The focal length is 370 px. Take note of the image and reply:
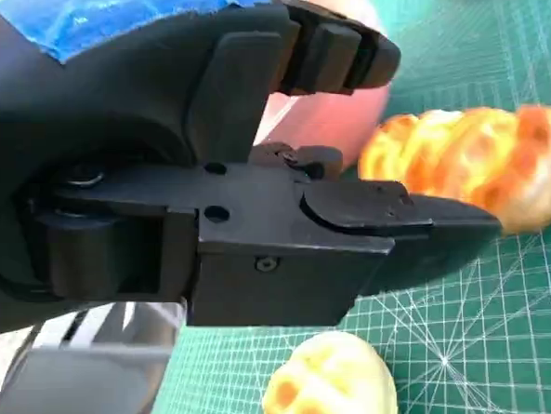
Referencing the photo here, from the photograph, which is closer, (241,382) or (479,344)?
(479,344)

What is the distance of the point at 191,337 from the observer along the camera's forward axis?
0.408 metres

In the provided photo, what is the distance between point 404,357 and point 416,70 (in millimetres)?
233

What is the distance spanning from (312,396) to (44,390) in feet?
3.096

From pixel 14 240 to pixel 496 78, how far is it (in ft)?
0.868

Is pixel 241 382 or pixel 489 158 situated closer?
pixel 489 158

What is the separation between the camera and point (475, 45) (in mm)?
260

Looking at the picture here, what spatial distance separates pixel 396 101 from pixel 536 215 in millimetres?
182

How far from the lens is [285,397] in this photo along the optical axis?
17.7 centimetres

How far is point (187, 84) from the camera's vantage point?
0.064m

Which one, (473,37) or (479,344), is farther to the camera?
(473,37)

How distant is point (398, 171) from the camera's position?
209mm

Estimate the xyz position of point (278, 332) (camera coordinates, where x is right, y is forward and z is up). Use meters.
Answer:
(0.002, 0.283, -0.099)

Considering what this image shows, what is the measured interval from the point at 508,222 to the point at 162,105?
15.2 cm

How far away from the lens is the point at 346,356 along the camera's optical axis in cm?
17.6

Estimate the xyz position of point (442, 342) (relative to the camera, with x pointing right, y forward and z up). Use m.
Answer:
(0.082, 0.175, -0.067)

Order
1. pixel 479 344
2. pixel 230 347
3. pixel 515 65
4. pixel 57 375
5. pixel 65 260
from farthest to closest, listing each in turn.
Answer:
pixel 57 375, pixel 230 347, pixel 515 65, pixel 479 344, pixel 65 260

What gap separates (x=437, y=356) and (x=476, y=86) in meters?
0.177

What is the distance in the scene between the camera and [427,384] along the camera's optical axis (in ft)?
0.558

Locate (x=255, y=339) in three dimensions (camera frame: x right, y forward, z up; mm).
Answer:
(-17, 305, -111)

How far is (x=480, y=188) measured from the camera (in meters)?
0.160

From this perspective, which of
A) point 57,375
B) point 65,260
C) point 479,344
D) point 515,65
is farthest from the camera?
point 57,375

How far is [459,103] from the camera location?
0.805ft
